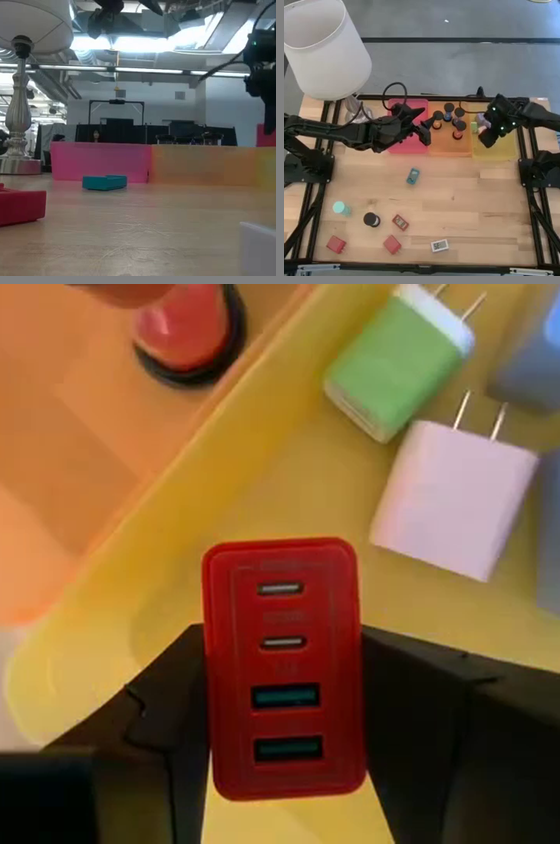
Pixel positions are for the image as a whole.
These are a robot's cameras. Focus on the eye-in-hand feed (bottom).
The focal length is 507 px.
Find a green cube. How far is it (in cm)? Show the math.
Position in the image: (397, 362)
Edge pixels: (361, 330), (434, 393)
Size in the image = √((434 - 361)² + (393 - 330)²) = 96 px
True size ≈ 3.1 cm
Distance from the camera = focal length × true size / size in the image = 507 × 3.1 / 96 = 16.4 cm
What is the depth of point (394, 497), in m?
0.167
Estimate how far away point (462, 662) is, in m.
0.075
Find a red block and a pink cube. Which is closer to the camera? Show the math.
Red block: at (284, 665), depth ≈ 8.9 cm
Pink cube: at (456, 494), depth ≈ 16.0 cm
Comparison: 8.9 < 16.0
Closer to the camera: red block
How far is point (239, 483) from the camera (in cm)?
19.7
